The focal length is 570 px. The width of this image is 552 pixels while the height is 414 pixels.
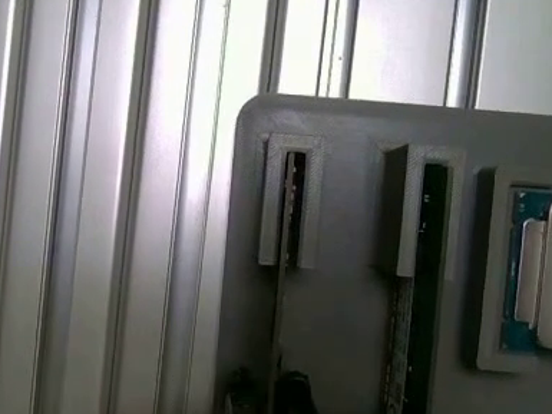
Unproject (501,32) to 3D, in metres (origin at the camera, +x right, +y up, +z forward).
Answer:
(0.069, 0.054, 0.182)

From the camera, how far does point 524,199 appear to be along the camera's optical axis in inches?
6.53

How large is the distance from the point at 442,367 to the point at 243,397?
0.220 ft

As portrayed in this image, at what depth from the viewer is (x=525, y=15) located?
183 millimetres

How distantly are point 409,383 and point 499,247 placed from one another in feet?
0.152

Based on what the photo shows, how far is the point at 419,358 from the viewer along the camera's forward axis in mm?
153

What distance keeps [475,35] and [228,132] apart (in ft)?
0.271

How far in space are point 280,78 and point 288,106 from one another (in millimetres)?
11

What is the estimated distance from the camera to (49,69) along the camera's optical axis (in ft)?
0.565

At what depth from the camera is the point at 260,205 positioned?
0.557ft

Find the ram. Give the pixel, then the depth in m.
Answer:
[277,307], 0.154 m

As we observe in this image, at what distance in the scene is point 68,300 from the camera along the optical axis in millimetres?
173

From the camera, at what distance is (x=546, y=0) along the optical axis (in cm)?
18.3

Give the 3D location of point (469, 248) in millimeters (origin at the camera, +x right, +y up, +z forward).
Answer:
(57, -13, 173)

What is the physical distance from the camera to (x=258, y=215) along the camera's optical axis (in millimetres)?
170

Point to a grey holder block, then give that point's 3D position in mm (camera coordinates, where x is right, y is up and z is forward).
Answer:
[363, 142], at (26, 19, 173)
